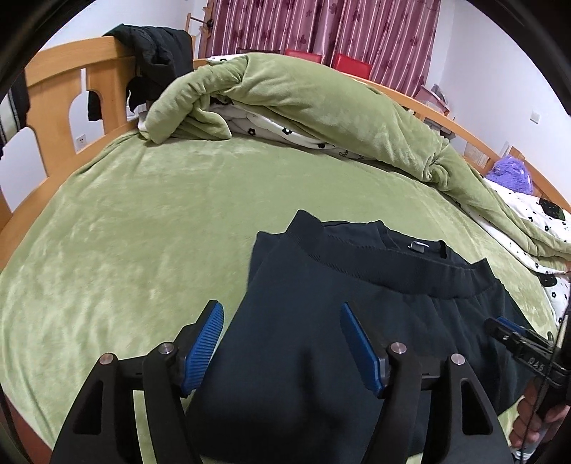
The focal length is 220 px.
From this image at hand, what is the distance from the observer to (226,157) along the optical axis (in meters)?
0.478

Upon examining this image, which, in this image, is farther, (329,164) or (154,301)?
(329,164)

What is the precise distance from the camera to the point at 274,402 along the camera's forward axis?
0.146 meters

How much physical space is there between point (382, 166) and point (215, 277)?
0.569 m

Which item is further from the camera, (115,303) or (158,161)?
(158,161)

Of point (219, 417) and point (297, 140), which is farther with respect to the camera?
point (297, 140)

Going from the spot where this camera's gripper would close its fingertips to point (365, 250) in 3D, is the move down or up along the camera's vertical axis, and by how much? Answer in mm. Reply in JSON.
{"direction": "up", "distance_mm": 33}

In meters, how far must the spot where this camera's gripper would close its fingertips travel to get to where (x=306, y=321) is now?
0.088

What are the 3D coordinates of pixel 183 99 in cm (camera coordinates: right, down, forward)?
(-25.1, -38.2, 42.5)

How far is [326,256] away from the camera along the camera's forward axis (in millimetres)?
269

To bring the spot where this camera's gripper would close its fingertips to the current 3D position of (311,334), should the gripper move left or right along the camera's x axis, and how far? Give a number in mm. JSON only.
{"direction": "right", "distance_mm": 29}

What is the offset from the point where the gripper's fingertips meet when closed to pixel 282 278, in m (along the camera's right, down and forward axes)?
(0.001, -0.003, 0.100)

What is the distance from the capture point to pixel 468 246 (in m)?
0.412

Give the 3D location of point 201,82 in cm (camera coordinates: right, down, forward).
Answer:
(-20.6, -42.3, 41.2)

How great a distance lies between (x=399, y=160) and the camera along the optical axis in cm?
53.8

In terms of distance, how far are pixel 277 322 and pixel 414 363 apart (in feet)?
0.493

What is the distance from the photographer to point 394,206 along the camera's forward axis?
17.57 inches

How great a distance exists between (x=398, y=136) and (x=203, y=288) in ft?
2.053

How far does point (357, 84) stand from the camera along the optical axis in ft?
1.646

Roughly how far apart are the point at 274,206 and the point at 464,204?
65.4 centimetres

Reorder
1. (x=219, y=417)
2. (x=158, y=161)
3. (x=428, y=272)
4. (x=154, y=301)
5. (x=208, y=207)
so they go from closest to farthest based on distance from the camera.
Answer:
(x=219, y=417)
(x=154, y=301)
(x=428, y=272)
(x=208, y=207)
(x=158, y=161)

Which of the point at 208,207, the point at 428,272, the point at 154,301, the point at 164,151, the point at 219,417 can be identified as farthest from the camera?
the point at 164,151

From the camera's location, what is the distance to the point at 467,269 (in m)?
0.297

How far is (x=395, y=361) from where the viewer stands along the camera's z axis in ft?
0.215

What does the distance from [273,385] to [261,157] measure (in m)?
0.483

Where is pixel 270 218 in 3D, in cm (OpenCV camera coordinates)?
(-1.9, -4.8, 34.9)

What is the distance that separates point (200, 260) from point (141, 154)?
41.9cm
